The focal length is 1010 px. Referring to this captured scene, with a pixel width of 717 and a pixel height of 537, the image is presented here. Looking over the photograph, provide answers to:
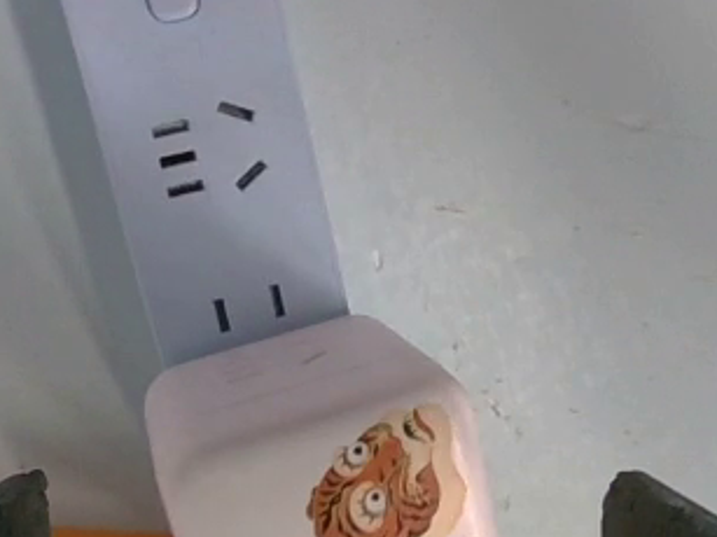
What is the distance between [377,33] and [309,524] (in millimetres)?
128

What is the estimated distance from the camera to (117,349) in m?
0.245

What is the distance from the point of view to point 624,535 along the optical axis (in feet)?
0.444

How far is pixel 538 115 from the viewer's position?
0.263 m

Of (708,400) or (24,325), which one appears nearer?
(24,325)

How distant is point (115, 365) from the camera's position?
0.245 meters

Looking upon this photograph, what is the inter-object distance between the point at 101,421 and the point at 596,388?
0.134 metres

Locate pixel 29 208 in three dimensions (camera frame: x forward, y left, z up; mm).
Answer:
(235, 77, 13)

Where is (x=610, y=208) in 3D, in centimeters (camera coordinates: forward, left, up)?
(27.2, -6.7, 1.5)

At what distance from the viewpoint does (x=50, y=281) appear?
0.238 metres

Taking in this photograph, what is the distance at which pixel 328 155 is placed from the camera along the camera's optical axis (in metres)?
0.251

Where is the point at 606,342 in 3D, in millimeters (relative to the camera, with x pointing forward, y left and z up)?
(278, -68, -21)

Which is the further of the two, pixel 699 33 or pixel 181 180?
pixel 699 33

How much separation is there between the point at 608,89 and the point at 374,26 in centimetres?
6.4

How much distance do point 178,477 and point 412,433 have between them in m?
0.041

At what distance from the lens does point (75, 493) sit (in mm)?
247

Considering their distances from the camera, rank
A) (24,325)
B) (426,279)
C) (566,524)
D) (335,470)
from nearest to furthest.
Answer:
(335,470) < (24,325) < (426,279) < (566,524)

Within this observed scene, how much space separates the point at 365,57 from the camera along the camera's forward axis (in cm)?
24.9

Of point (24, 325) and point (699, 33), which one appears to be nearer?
point (24, 325)

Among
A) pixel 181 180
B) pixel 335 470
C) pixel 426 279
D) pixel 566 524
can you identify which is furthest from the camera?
pixel 566 524

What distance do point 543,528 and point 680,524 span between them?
0.564ft

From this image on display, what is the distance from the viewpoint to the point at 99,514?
24.9 cm

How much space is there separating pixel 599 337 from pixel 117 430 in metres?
0.131
